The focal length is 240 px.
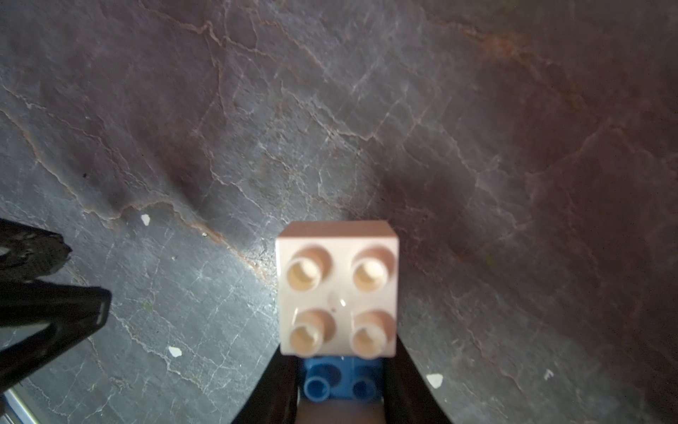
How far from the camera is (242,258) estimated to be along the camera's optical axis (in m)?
0.140

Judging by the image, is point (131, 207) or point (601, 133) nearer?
point (601, 133)

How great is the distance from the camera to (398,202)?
0.128 m

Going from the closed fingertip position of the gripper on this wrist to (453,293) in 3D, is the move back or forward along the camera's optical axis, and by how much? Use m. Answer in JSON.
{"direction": "forward", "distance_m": 0.035}

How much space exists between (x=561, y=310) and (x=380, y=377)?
0.114 meters

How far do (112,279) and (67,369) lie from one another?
0.071m

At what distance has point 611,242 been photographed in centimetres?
12.0

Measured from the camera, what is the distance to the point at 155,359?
5.98 inches

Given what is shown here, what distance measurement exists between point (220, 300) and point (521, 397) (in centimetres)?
17.9

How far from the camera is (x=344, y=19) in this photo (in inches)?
4.83

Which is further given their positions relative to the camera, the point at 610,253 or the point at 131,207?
the point at 131,207

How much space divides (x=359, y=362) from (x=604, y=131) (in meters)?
0.153

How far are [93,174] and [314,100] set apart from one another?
5.56 inches

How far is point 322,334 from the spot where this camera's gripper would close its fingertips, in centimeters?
3.7

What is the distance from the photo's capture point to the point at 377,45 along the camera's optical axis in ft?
0.401

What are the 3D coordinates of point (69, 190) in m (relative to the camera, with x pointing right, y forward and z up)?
(-0.165, 0.147, 0.010)

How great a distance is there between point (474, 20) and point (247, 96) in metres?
0.121

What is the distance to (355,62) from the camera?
12.4 centimetres

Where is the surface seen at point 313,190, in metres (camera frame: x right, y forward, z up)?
(-0.012, 0.132, 0.009)

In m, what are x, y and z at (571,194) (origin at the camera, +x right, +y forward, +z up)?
(0.119, 0.120, 0.006)

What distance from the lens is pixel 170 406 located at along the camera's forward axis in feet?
0.505

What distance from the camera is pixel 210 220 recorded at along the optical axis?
0.140 m

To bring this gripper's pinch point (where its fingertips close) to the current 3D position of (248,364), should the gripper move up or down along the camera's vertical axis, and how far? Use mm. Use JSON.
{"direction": "down", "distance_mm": 39}

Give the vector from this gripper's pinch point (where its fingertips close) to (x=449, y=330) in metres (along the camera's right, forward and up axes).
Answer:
(0.063, 0.037, -0.013)
